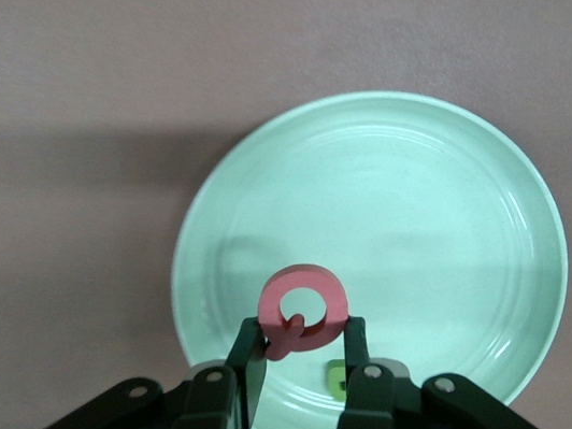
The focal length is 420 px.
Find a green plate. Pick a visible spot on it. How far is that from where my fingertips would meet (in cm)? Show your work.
Where the fingertips would meet: pixel (303, 340), depth ≈ 16.4 cm
Green plate: pixel (390, 189), depth ≈ 21.8 cm
Ahead = object depth − fingertip depth = 21.8 − 16.4 = 5.4 cm
Right of the fingertips ≈ 4.2 cm
Down from the fingertips ≈ -5.9 cm
Straight-line distance = √(ahead² + right² + down²) = √(5.4² + 4.2² + (-5.9)²) = 9.0 cm
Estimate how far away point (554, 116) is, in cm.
22.1
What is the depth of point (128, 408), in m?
0.101
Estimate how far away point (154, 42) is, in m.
0.200
